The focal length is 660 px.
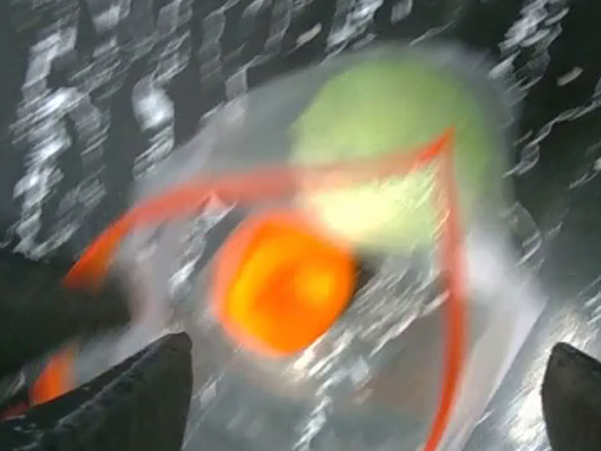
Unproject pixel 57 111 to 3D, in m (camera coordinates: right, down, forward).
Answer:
(-0.173, -0.081, 0.495)

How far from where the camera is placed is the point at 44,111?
0.501 metres

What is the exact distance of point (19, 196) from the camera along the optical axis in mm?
520

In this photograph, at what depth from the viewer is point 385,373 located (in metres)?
0.406

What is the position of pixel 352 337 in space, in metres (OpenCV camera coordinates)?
(0.033, 0.072, 0.414)

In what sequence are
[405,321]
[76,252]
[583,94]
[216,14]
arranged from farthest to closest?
[76,252] → [216,14] → [405,321] → [583,94]

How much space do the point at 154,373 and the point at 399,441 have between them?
0.314m

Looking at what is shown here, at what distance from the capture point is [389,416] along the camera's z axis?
16.06 inches

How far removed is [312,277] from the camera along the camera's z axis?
1.195 ft

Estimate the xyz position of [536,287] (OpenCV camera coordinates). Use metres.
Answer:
(0.135, 0.035, 0.361)

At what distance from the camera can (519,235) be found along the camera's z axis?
363 mm

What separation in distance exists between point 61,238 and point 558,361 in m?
0.442

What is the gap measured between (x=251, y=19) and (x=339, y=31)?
0.059 meters

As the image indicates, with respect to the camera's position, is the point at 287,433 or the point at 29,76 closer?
the point at 287,433

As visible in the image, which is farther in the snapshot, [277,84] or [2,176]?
[2,176]

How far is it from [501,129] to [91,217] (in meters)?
0.297

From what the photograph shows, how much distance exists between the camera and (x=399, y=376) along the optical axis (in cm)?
40.2

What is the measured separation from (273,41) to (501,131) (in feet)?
0.499

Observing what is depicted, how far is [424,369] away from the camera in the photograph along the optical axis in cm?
39.5

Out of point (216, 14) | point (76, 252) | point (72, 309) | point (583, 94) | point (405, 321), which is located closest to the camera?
point (72, 309)

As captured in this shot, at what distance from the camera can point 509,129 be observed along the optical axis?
36.0cm

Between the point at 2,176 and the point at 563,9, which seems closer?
the point at 563,9

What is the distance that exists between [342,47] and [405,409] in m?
0.225
